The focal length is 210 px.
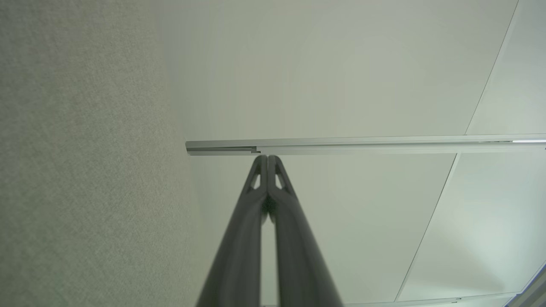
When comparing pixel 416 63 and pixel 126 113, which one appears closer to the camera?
pixel 126 113

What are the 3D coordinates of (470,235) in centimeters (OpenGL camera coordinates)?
(79.1, -35.9, -80.2)

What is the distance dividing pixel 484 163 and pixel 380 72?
1.731ft

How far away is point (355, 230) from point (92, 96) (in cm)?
86.3

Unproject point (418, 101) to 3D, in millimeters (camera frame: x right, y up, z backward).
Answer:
(409, 127, -582)

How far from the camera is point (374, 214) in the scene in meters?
0.764

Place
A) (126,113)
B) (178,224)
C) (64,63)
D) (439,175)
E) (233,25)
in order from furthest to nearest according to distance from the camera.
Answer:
(439,175) > (233,25) > (178,224) > (126,113) > (64,63)

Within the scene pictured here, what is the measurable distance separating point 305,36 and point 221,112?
30.3 cm

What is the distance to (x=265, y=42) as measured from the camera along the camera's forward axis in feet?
1.718

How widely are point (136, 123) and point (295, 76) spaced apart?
413 mm

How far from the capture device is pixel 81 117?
172mm

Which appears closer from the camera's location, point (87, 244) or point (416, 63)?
point (87, 244)

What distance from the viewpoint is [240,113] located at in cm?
60.8

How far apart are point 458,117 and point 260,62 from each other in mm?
603

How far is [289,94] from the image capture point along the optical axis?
57.6cm

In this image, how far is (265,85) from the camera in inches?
22.30

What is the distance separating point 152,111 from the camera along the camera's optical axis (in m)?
0.287

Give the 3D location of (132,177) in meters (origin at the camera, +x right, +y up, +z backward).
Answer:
(-0.159, -0.035, -0.234)

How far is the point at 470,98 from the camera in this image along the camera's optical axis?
0.582 meters

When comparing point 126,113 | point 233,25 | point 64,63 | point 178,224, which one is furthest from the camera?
point 233,25

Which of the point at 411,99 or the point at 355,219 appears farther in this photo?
the point at 355,219

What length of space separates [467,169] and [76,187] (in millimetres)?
984

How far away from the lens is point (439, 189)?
726 millimetres
